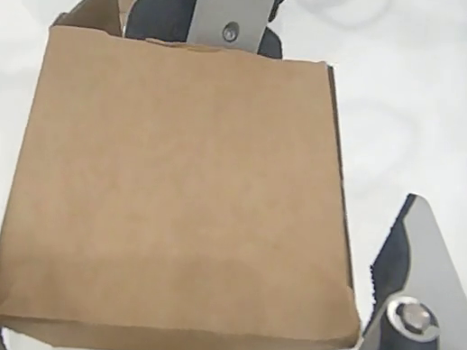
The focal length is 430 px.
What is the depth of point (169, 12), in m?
0.142
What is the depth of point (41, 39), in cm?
21.6
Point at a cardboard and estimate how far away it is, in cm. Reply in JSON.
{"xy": [175, 215], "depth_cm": 9.6}
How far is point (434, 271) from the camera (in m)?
0.096
